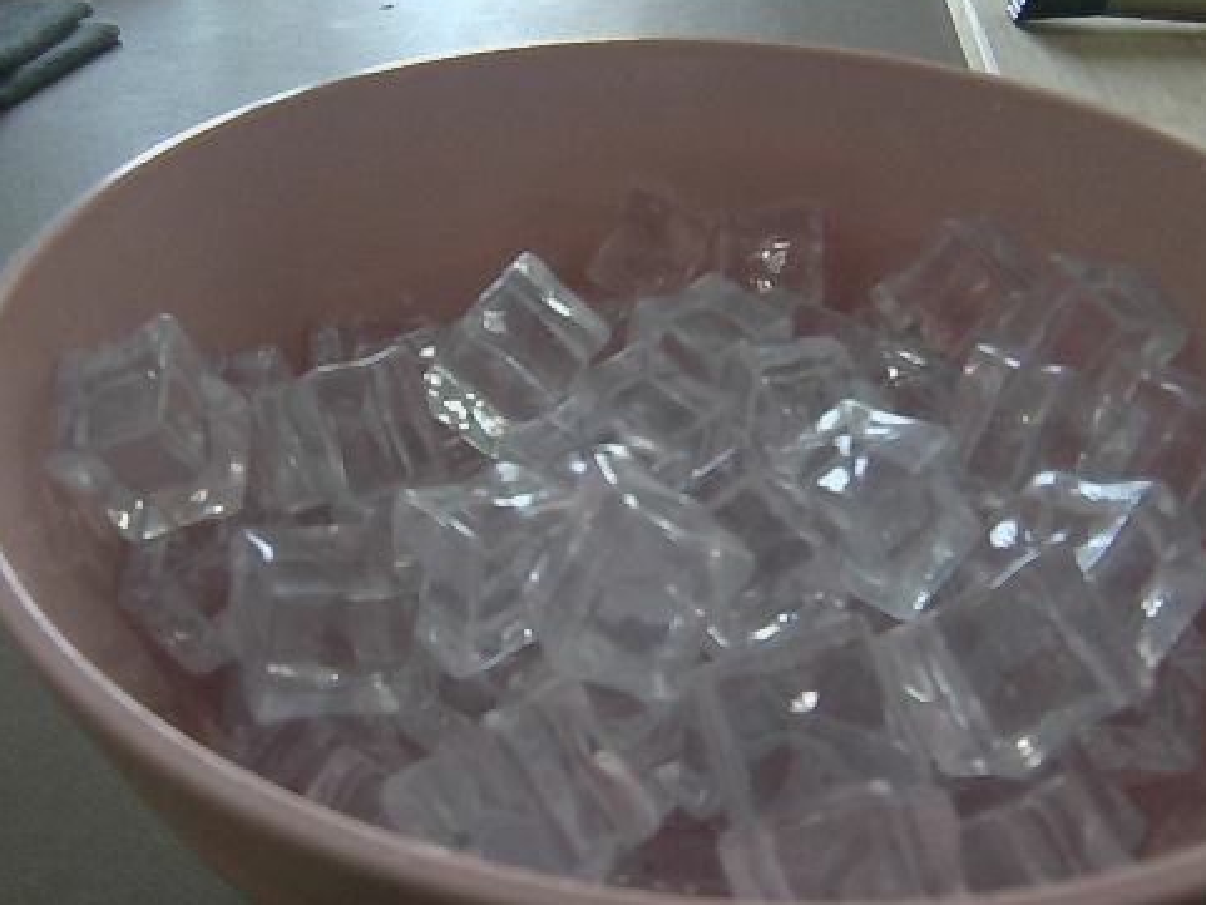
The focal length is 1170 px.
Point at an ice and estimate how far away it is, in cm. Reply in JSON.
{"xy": [149, 417], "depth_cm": 17.6}
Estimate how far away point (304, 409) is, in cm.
19.9
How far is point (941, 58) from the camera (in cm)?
51.0
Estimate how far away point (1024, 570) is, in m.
0.17
